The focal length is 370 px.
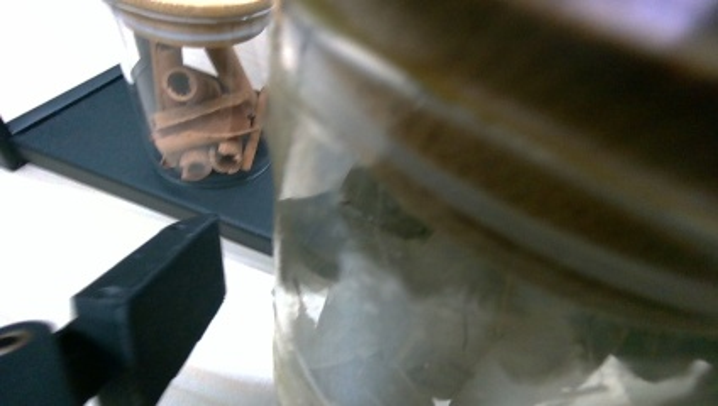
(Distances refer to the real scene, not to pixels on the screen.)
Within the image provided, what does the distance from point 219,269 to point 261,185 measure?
0.115m

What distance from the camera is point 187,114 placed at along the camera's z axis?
157 millimetres

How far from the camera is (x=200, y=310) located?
0.245ft

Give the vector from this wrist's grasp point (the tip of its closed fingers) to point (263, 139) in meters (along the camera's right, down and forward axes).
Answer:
(-0.059, -0.040, 0.081)

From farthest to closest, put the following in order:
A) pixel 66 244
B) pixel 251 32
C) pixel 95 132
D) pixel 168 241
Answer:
pixel 95 132 → pixel 66 244 → pixel 251 32 → pixel 168 241

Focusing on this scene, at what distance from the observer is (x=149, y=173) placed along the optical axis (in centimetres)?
18.5

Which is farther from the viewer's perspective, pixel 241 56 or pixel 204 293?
pixel 241 56

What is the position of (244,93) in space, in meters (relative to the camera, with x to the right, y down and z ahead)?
(-0.051, -0.049, 0.164)

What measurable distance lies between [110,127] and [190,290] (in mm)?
177

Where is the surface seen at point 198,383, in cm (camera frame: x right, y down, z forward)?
(-6.1, 7.0, 14.1)

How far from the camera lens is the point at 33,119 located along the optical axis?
0.634 ft

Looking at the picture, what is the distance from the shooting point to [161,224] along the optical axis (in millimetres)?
186

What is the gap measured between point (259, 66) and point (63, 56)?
205 millimetres

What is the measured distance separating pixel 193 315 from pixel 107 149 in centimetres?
16.2

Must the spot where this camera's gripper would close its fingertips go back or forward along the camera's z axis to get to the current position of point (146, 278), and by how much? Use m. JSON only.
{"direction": "back", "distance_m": 0.054}

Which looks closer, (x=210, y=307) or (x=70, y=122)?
(x=210, y=307)

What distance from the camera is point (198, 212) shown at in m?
0.176

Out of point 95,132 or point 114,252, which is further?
point 95,132

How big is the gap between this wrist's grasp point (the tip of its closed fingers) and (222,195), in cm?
10.5

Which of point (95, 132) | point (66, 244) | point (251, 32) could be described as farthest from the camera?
point (95, 132)

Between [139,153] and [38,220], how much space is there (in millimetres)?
55

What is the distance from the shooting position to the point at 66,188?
0.622 ft

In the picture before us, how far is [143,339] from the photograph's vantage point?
0.057 metres

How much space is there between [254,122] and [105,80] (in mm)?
121

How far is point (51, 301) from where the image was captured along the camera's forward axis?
0.151 meters

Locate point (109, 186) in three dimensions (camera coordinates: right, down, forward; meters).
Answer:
(-0.126, -0.008, 0.184)

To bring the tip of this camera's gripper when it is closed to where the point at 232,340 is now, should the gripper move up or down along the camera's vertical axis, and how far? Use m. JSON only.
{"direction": "down", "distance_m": 0.051}
